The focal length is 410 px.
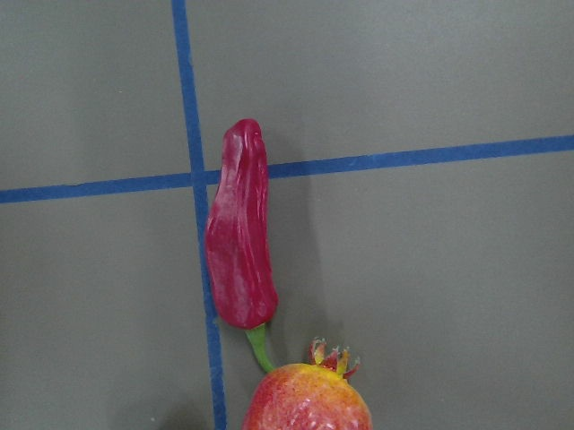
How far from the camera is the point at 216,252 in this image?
267 mm

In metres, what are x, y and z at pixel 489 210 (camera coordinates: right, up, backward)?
(0.135, 0.002, -0.276)

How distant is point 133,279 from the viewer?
306mm

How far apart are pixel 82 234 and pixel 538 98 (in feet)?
1.090

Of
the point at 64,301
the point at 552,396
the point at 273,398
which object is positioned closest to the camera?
the point at 273,398

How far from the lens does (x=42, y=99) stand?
308mm

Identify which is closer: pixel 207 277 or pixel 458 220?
pixel 458 220

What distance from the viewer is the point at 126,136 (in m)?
0.302

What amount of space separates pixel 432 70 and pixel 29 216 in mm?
311

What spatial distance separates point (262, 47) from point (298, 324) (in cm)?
19.7

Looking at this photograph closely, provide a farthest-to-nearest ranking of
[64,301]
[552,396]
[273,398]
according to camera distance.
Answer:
1. [64,301]
2. [552,396]
3. [273,398]

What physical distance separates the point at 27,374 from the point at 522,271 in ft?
1.218

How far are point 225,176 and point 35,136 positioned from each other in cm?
15.8

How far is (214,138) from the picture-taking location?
295 millimetres

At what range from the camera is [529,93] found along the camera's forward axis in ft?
0.887

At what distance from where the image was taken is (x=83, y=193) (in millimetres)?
308

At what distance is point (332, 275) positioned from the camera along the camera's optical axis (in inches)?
11.43

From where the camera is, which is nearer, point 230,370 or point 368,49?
point 368,49

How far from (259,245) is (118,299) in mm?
121

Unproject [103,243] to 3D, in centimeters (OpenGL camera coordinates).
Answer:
(-13.7, -2.2, -30.8)

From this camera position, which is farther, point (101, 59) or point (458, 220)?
point (101, 59)

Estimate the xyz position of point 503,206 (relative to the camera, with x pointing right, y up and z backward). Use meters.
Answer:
(0.144, 0.005, -0.275)

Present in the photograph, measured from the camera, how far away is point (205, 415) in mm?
304
